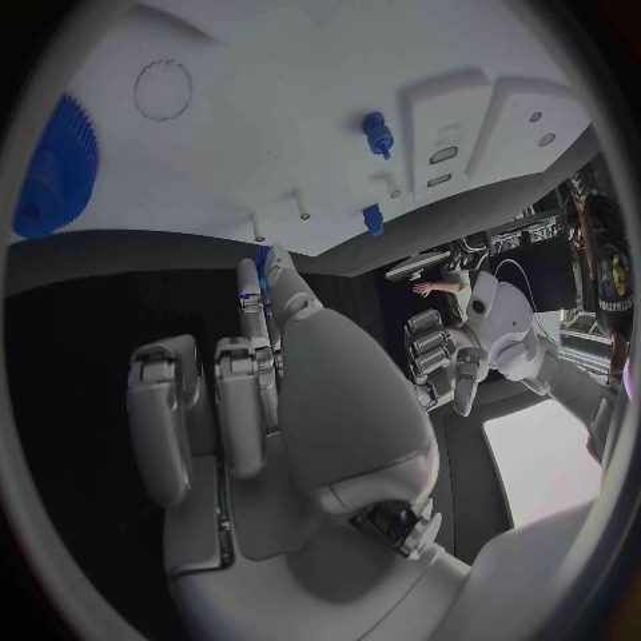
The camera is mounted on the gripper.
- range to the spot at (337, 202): 6.0 inches
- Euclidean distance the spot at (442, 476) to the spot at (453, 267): 66.9 inches
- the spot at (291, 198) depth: 5.0 inches
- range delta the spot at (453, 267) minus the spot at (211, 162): 45.5 inches
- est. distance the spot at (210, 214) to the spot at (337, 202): 4.3 inches
